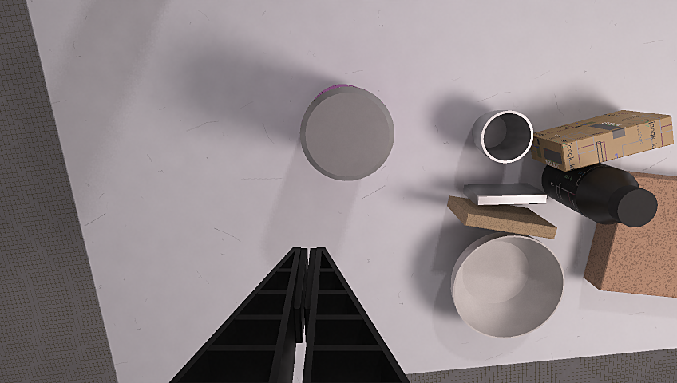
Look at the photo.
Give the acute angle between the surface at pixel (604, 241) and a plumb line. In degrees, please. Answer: roughly 0°
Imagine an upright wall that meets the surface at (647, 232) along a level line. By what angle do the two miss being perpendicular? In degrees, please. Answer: roughly 0°
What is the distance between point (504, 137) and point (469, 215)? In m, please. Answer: roughly 0.097 m
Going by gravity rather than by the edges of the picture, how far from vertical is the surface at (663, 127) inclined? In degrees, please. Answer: roughly 90°
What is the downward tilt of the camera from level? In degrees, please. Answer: roughly 76°
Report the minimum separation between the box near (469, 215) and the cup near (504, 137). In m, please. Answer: roughly 0.045 m
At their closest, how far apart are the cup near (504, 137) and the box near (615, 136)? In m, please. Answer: roughly 0.015 m
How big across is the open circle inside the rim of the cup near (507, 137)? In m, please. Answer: roughly 0.041 m
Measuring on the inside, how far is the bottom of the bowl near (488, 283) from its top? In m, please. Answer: roughly 0.036 m
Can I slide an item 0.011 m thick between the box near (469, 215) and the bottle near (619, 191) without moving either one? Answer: yes
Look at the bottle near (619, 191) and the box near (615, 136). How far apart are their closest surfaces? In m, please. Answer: roughly 0.004 m
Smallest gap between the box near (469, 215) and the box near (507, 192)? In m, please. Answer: roughly 0.004 m
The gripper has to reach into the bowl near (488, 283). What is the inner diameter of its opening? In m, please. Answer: roughly 0.102 m
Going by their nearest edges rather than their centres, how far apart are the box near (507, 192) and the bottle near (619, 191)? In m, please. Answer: roughly 0.014 m
